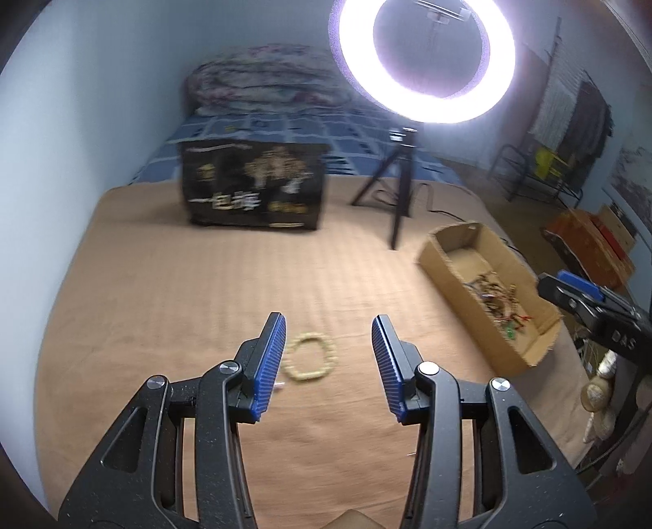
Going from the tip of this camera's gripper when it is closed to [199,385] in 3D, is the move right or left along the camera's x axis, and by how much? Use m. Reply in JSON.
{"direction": "left", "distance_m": 0.042}

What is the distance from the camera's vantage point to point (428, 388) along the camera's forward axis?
6.8 centimetres

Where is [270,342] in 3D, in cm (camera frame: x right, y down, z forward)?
(-2.4, 3.6, 10.0)

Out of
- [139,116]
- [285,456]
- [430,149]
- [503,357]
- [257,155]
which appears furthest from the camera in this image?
[430,149]

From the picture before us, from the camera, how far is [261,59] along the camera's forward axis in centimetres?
73.6

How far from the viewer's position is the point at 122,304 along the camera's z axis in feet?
0.85

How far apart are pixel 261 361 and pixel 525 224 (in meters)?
1.88

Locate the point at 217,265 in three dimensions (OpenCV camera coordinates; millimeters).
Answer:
(-160, 12, 342)

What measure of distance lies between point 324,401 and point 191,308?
0.655ft

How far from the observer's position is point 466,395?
0.206 feet

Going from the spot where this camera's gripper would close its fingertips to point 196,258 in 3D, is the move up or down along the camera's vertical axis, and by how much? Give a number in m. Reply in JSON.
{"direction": "up", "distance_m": 0.033}

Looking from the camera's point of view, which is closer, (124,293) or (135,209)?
(124,293)

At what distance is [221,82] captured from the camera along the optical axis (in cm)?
76.4

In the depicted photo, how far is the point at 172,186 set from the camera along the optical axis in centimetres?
45.6

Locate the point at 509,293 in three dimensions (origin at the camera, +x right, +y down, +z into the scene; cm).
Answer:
(33.9, 6.7, 37.5)

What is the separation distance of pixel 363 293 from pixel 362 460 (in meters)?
0.22

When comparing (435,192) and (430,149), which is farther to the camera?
(430,149)

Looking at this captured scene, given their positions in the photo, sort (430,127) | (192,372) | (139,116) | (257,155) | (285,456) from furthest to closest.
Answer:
(430,127), (139,116), (257,155), (192,372), (285,456)

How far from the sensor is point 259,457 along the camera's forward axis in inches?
7.26

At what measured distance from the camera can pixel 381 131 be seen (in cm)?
96.1

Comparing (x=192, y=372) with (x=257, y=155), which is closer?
(x=192, y=372)

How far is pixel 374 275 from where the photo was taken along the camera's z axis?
375 millimetres

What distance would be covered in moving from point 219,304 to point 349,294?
17.6 cm

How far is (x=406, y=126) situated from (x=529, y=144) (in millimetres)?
2310

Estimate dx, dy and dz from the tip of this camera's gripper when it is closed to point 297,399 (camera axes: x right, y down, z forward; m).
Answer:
(-0.031, 0.117, 0.105)

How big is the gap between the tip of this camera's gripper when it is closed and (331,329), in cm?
18.0

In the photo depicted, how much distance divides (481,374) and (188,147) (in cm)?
53.7
